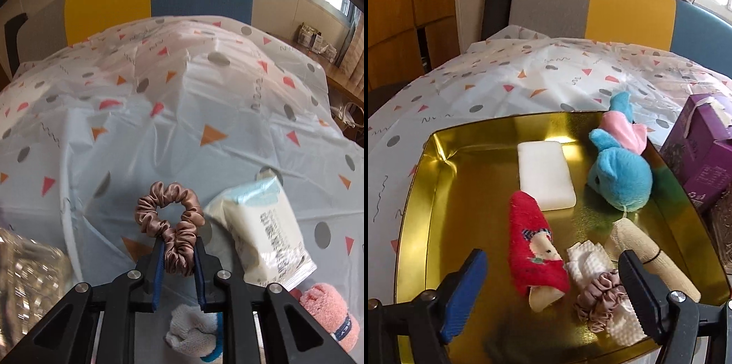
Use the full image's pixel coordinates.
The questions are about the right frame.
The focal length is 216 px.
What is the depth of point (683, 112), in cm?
23.0
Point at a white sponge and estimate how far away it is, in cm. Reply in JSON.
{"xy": [545, 175], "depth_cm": 24.1}
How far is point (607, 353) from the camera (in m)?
0.145
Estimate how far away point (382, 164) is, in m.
0.287
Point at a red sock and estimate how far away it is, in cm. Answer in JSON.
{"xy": [534, 243], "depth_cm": 17.6}
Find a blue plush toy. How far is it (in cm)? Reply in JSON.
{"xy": [618, 177], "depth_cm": 19.4}
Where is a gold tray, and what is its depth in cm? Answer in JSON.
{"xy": [421, 216], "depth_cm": 20.2}
